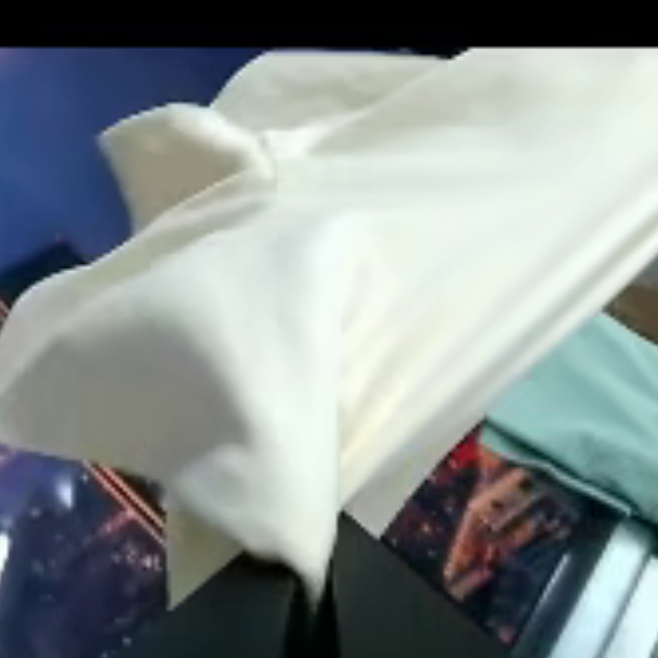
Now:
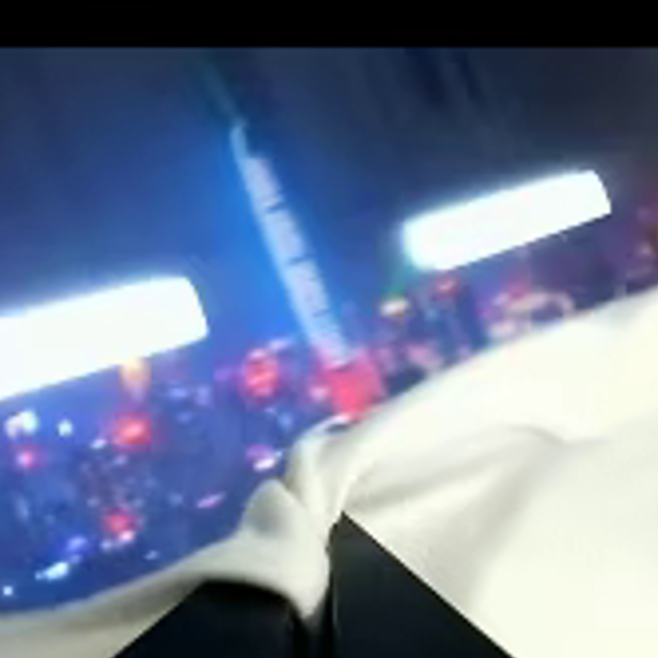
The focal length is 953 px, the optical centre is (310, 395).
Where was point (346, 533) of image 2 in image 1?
on the gripper
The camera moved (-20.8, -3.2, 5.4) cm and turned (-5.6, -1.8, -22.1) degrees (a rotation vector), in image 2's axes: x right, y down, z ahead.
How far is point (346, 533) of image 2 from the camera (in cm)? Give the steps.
Same point in image 1: it moves with the camera, so can't triangulate
Depth by eye ≈ 15.7 cm
